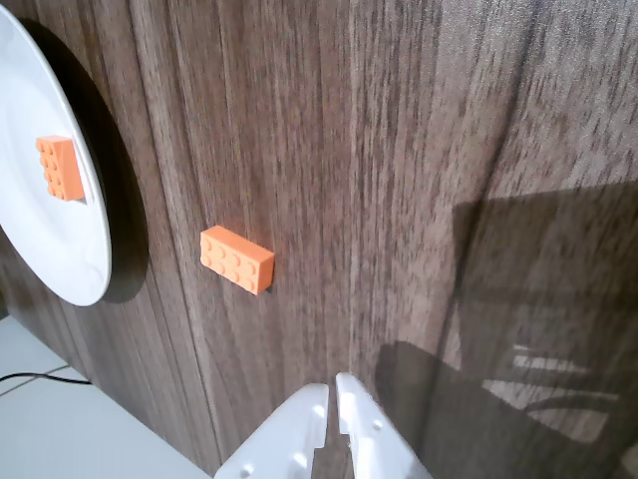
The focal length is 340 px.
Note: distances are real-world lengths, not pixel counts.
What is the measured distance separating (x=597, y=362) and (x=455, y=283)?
1.65 inches

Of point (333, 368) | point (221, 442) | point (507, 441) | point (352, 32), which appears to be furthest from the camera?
point (221, 442)

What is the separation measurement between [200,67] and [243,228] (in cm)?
6.6

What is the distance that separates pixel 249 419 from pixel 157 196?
14.8 centimetres

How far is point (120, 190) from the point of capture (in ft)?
0.683

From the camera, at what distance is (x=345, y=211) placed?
12.3 cm

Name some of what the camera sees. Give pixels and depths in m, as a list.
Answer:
- plate (59, 249): 0.272 m
- brick (59, 167): 0.198 m

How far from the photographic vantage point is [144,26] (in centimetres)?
14.6

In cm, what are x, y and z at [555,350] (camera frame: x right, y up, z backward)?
(7.7, -2.6, -10.1)

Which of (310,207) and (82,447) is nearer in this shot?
(310,207)

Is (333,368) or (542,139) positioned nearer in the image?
(542,139)

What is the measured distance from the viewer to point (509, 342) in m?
0.108

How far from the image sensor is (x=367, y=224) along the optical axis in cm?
12.1

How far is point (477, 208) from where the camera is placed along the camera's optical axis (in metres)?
0.099

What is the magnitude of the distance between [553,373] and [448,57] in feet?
0.312

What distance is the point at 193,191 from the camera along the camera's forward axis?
169mm

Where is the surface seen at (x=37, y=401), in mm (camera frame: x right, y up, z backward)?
(-330, -182, -450)

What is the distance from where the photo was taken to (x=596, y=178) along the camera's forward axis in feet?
0.266
